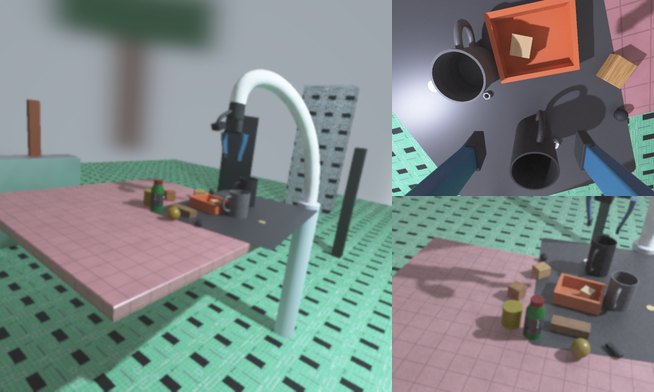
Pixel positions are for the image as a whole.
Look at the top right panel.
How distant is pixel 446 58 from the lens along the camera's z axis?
0.748ft

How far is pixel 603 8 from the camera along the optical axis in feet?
0.806

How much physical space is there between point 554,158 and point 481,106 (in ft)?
0.574

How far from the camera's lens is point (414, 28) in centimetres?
27.2

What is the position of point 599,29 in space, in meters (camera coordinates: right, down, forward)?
(0.127, -0.113, 0.256)

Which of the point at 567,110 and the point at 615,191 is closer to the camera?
the point at 615,191

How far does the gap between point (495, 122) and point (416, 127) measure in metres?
0.170

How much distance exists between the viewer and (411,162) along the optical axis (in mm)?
1199

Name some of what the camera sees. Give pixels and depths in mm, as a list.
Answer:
- ball (620, 115): 283 mm
- tray (547, 34): 261 mm
- mug (534, 164): 287 mm
- block (520, 45): 239 mm
- coin (431, 87): 304 mm
- nut (486, 97): 304 mm

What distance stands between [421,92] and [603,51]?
34.6 centimetres

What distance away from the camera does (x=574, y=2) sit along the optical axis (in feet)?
0.703

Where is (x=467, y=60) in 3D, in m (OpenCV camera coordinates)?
(-0.096, -0.066, 0.281)

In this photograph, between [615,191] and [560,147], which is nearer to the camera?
[615,191]

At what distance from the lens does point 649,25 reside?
0.250 meters

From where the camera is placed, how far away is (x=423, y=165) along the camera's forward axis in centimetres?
120.2

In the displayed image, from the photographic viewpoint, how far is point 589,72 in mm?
281

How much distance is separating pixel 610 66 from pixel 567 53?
0.073 metres

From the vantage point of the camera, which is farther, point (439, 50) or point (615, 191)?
point (439, 50)
